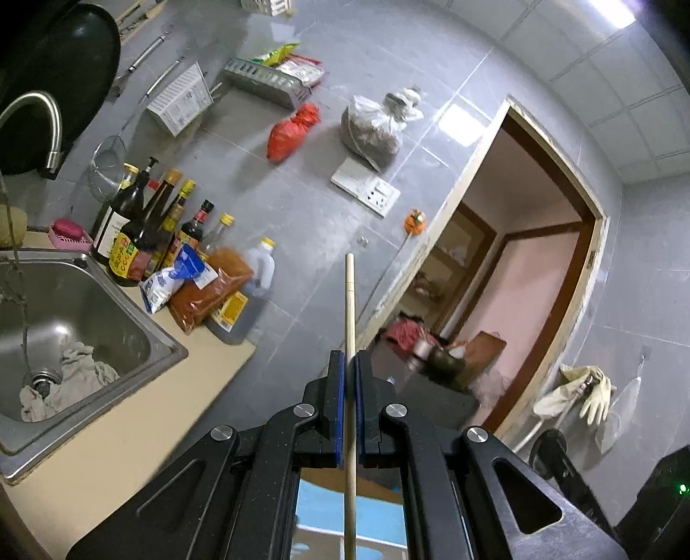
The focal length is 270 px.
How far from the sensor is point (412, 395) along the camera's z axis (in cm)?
108.9

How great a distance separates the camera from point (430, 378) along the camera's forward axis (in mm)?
1183

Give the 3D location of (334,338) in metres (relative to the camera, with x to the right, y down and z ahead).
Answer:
(-0.032, 0.125, 0.683)

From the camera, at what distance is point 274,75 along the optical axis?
49.4cm

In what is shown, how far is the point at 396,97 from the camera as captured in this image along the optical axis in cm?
54.6

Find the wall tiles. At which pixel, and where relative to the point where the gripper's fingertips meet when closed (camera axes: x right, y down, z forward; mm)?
[459,122], offset (362, -573, 536)

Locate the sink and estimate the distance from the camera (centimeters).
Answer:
[142,340], 36.1 centimeters

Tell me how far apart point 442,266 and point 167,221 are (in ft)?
6.56

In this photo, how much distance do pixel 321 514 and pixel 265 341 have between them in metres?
0.48

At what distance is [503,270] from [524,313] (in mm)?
534

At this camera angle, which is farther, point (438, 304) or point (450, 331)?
point (438, 304)

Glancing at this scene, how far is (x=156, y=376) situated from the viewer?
29.9 centimetres

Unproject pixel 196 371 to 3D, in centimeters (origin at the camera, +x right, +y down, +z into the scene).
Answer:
(-25.7, 13.9, 38.7)

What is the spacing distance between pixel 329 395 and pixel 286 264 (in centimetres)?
59.5

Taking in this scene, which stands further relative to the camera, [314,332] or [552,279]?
[552,279]

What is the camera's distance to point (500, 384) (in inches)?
40.79

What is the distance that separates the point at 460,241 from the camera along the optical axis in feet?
6.69

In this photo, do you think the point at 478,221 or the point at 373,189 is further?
the point at 478,221

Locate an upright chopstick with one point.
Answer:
[349, 310]

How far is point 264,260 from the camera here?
57.8cm
